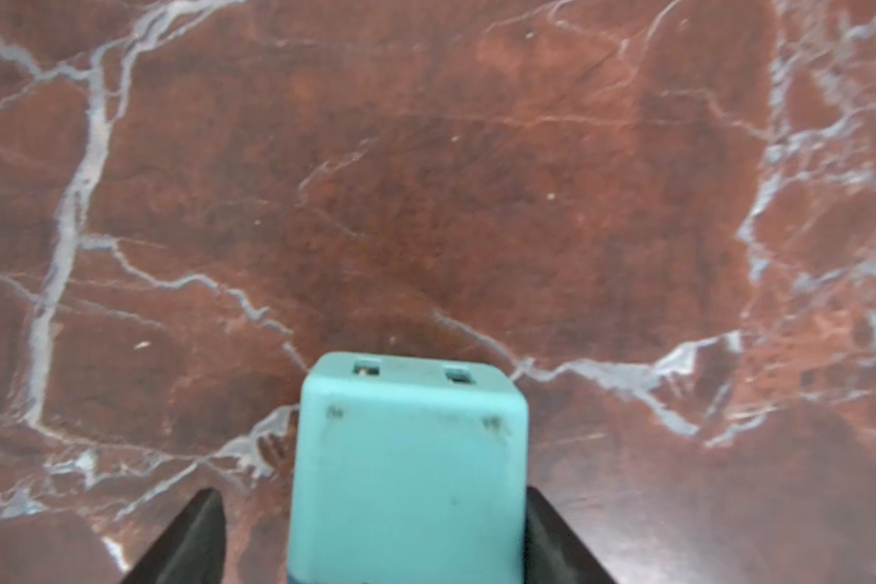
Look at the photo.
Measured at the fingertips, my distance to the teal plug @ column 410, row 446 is 1.1 inches.
